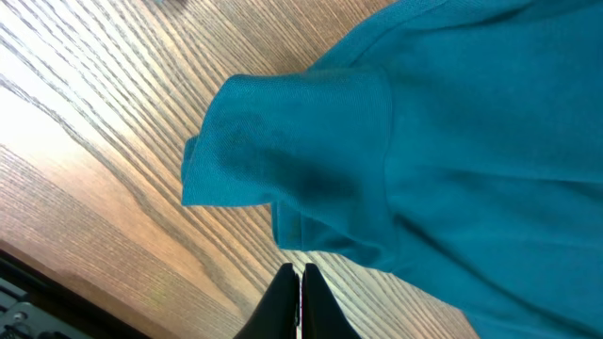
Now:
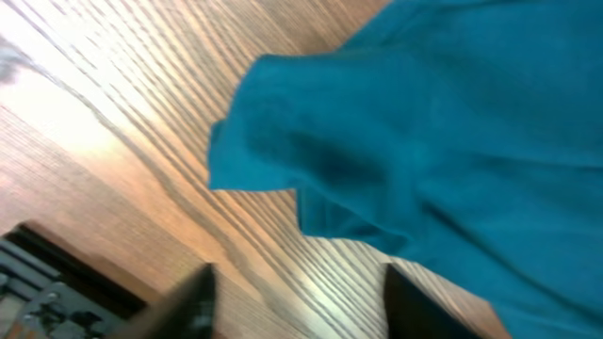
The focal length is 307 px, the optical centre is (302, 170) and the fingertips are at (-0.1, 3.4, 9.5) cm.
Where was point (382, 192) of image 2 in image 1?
[354, 206]
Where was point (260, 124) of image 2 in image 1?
[233, 141]
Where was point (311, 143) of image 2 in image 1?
[284, 160]
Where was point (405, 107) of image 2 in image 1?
[375, 124]
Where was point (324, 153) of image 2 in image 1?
[297, 169]
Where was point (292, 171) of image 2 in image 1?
[266, 187]
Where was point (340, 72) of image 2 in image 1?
[311, 92]
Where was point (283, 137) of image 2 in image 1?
[256, 154]
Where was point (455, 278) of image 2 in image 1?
[427, 287]
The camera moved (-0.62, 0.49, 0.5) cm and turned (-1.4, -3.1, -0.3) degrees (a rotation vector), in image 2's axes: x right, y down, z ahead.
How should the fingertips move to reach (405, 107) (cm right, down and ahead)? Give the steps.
Same point in image 1: (375, 124)
Lens distortion: small
Corrected for the turn = (375, 124) rotated by (1.4, 3.1, 0.3) degrees = (393, 116)
Parallax in x = 393 - 405 = -12 px
Pixels from centre = 393 - 302 = 91 px
Depth = (focal length * move right - pixels from centre * move ahead) / parallax = (307 * (-0.62) - 91 * 0.5) / (-12) = (-190.34 - 45.5) / (-12) = -235.84 / (-12) = 19.7 cm
Right of the camera = (x - centre x) * depth / focal length = (405 - 302) * 19.7 / 307 = 6.6 cm
Down from the camera = (y - centre y) * depth / focal length = (107 - 170) * 19.7 / 307 = -4.0 cm
Offset = (right, down, depth) - fingertips = (6.6, -4.0, 19.7) - (-0.1, 3.4, 9.5) = (6.7, -7.4, 10.2) cm
Would the fingertips close on that exact spot? no
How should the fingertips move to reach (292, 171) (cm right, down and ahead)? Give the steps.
Same point in image 1: (266, 187)
Lens distortion: small
Corrected for the turn = (266, 187) rotated by (1.4, 3.1, 0.3) degrees = (283, 179)
Parallax in x = 283 - 292 = -9 px, too small to triangulate
Depth by eye: about 21.3 cm
Right of the camera = (x - centre x) * depth / focal length = (292 - 302) * 21.3 / 307 = -0.7 cm
Down from the camera = (y - centre y) * depth / focal length = (171 - 170) * 21.3 / 307 = 0.1 cm
Offset = (right, down, depth) - fingertips = (-0.7, 0.1, 21.3) - (-0.1, 3.4, 9.5) = (-0.6, -3.3, 11.8) cm
Would the fingertips close on that exact spot? no
